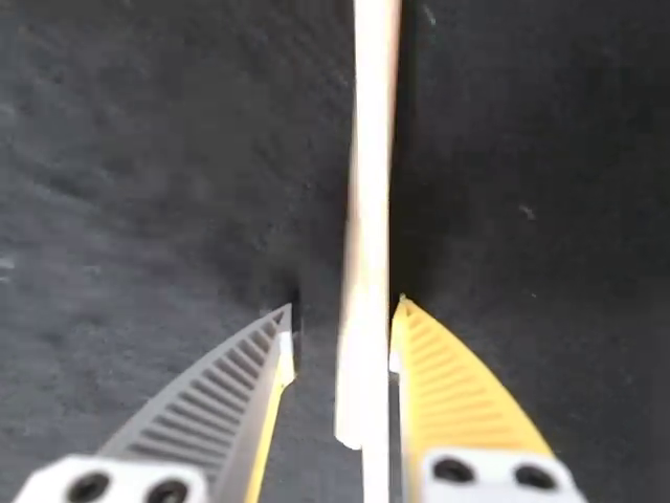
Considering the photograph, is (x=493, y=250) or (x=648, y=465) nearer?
(x=493, y=250)

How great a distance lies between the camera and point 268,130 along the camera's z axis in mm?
100

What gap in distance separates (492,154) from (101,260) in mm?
93

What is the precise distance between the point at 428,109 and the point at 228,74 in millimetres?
41

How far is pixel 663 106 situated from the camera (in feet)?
0.32

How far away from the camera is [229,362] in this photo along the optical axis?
102 millimetres

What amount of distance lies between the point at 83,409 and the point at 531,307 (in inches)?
4.91

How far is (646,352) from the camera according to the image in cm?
12.5

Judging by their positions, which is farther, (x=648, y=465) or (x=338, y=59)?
(x=648, y=465)

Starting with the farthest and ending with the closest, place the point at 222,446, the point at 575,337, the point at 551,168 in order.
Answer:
the point at 575,337 → the point at 551,168 → the point at 222,446

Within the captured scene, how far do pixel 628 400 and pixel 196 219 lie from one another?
127 mm

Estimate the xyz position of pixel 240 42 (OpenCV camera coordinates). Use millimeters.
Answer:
(-16, -39, 93)

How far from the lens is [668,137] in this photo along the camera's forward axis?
0.10m

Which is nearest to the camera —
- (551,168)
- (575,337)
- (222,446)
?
(222,446)

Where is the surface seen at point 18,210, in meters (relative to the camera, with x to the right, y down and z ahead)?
(-0.070, -0.008, 0.109)

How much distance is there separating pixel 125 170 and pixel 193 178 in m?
0.01

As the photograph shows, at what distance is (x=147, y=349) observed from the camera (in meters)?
0.13

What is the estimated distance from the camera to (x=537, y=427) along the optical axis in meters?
0.14

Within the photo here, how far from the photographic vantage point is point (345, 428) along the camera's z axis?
0.13 metres

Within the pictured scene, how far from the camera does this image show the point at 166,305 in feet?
0.39

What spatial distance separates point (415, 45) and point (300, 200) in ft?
0.13

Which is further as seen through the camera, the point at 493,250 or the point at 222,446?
the point at 493,250

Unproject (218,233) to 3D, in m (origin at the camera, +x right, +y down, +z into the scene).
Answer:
(-0.024, -0.003, 0.111)
